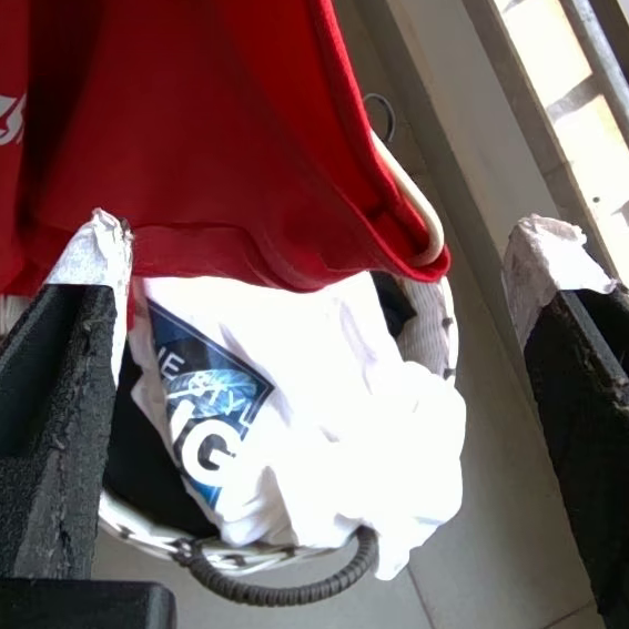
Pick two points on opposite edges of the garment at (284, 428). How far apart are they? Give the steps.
Physical span ≈ 23.5 cm
Edges: (157, 431), (463, 425)
Apparent span = sqrt((463 - 157)^2 + (431 - 425)^2) = 306 px
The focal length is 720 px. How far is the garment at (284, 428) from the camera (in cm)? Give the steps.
Depth = focal length * physical span / apparent span = 720 * 23.5 / 306 = 55.3 cm
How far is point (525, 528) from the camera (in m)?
0.922
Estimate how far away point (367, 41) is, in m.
1.025
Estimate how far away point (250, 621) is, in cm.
84.3
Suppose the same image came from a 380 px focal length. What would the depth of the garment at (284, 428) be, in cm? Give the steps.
Depth = focal length * physical span / apparent span = 380 * 23.5 / 306 = 29.2 cm
